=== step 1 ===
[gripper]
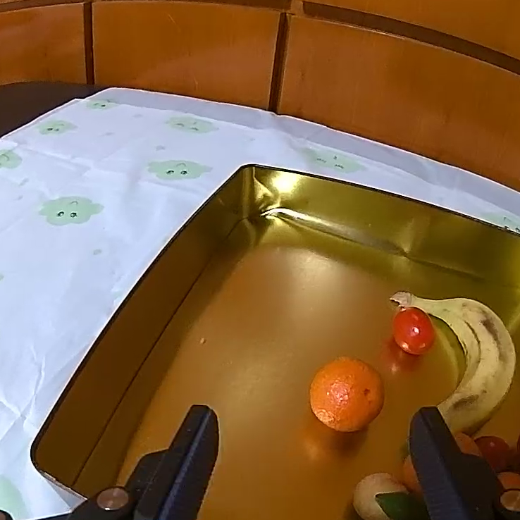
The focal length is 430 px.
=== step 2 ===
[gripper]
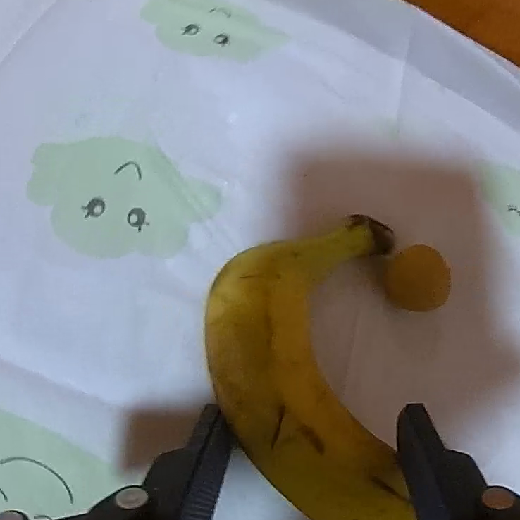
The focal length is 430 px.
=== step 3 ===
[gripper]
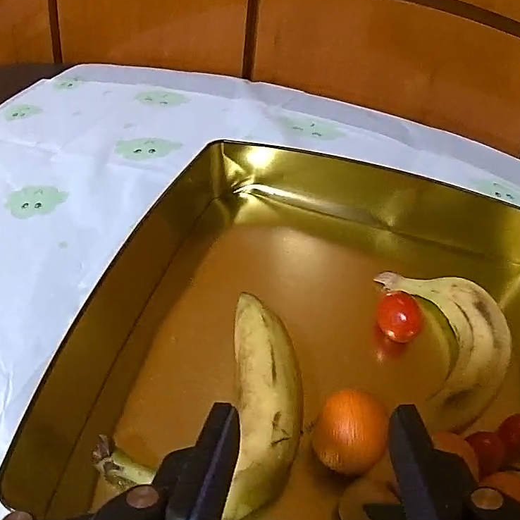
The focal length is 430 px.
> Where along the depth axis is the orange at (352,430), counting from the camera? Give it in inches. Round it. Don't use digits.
seven inches
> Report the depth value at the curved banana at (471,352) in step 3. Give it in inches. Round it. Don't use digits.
nine inches
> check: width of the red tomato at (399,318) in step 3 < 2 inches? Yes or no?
yes
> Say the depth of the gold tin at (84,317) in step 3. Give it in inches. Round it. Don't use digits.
seven inches
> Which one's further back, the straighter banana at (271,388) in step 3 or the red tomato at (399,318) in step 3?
the red tomato
